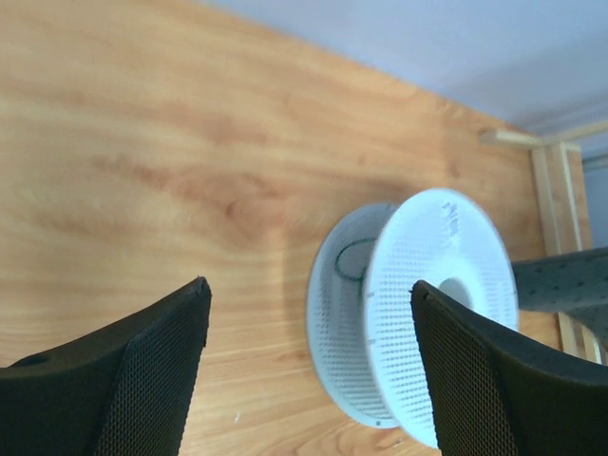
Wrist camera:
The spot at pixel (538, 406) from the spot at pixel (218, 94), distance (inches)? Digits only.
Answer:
11.1
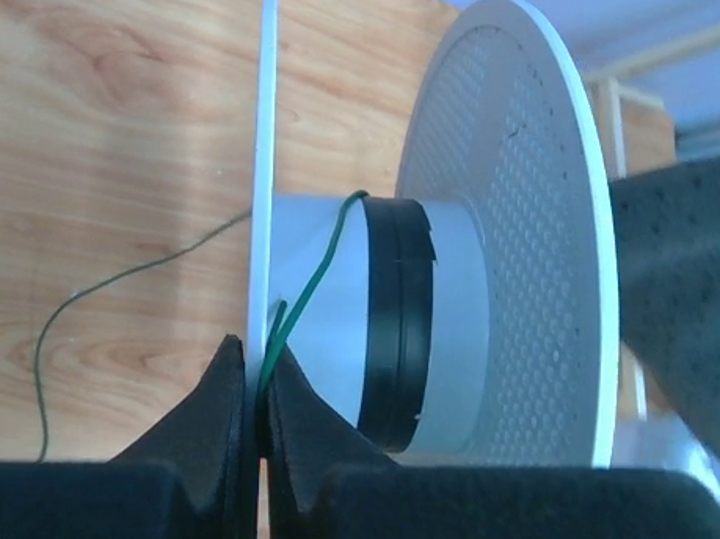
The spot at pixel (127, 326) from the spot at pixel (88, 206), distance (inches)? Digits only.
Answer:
2.9
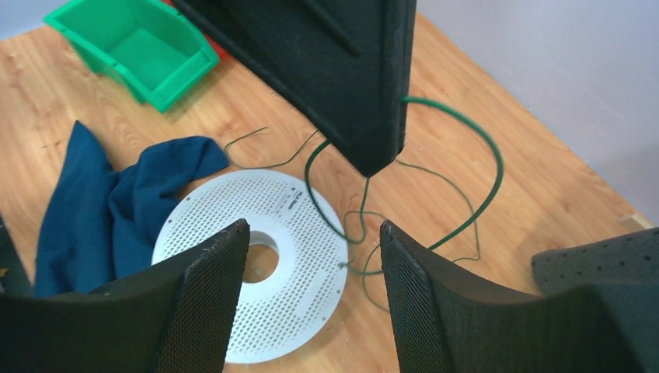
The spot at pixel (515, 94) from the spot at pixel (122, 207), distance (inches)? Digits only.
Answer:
23.2
